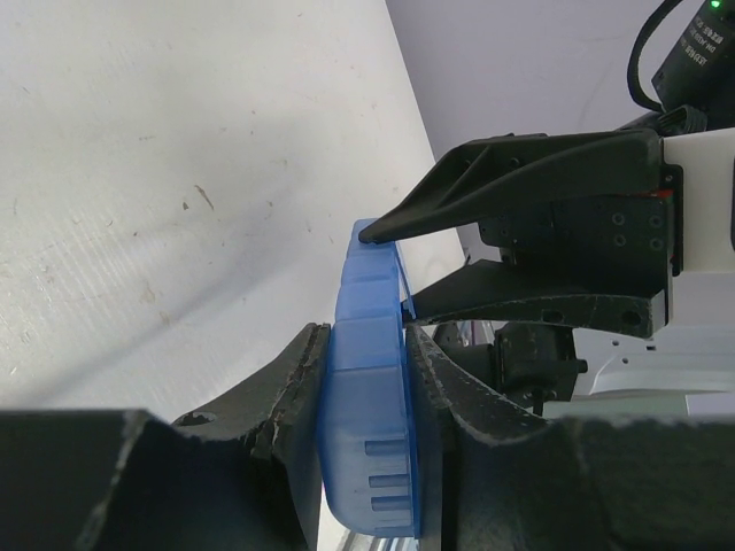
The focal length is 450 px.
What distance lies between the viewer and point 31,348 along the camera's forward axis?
15.6cm

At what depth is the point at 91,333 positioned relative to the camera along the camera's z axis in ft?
0.577

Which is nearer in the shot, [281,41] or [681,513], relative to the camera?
[681,513]

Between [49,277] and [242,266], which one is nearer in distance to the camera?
[49,277]

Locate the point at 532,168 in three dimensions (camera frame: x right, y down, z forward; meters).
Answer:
(0.066, -0.045, 0.181)

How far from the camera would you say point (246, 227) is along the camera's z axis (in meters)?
0.270

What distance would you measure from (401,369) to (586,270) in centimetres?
13.9

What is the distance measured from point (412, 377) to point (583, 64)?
2.151ft

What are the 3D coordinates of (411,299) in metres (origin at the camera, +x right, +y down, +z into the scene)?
(0.022, 0.010, 0.231)

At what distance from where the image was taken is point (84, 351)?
0.172 m

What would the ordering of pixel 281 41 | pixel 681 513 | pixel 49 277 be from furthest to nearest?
pixel 281 41 → pixel 49 277 → pixel 681 513

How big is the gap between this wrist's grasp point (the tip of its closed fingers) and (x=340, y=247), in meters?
0.225

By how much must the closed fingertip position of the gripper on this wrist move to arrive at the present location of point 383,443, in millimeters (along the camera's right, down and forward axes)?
(3, 18, -49)

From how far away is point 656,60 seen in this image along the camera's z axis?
1.900 feet

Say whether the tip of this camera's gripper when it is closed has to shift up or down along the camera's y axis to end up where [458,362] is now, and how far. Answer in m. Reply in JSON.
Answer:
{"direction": "down", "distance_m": 0.069}

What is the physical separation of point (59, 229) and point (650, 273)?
0.242 meters

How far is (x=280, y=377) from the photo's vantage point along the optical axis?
9.5 centimetres

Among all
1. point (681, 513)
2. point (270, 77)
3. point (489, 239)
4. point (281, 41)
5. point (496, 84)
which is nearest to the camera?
point (681, 513)

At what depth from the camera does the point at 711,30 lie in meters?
0.198

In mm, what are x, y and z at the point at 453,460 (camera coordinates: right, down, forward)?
(10, 21, 53)

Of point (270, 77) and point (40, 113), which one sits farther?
point (270, 77)

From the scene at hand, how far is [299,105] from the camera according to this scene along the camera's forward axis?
0.354 metres

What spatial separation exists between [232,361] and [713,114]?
26.5 centimetres

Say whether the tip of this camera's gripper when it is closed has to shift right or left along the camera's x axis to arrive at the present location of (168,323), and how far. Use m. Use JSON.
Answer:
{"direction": "left", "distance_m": 0.093}

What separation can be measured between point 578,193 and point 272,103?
22.6 cm

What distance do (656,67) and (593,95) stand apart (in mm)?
78

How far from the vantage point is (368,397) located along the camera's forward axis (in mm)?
108
